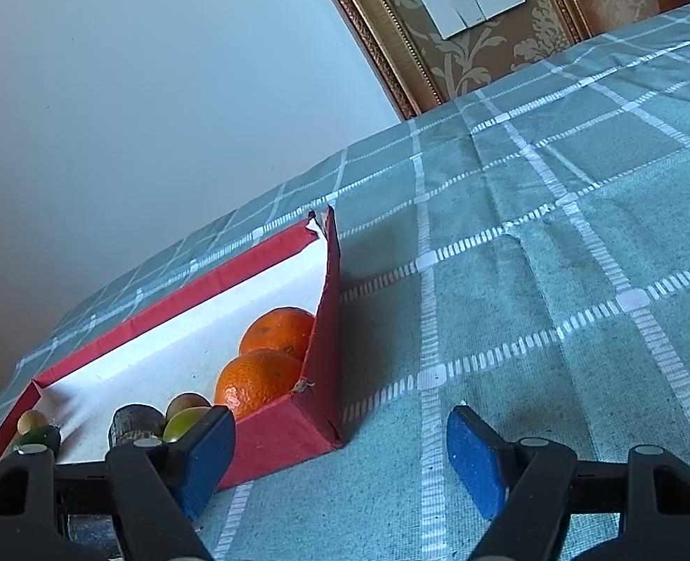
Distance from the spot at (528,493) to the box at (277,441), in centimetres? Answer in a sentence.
A string stretched from the box at (277,441) to the spot at (528,493) would measure 14.5 cm.
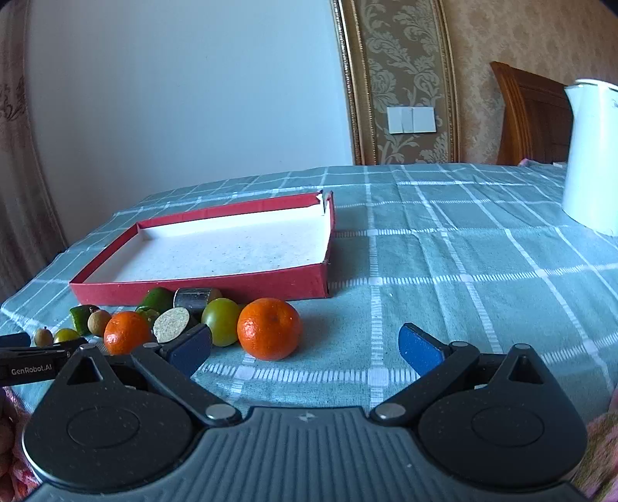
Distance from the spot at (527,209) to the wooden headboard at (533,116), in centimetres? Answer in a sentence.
A string stretched from the wooden headboard at (533,116) to the spot at (527,209) would measure 83.5 cm.
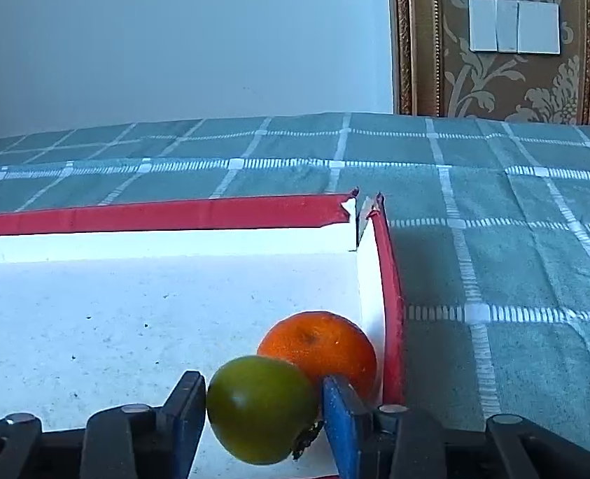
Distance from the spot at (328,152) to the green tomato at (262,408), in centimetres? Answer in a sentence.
A string stretched from the green tomato at (262,408) to the spot at (328,152) would measure 37.0 cm.
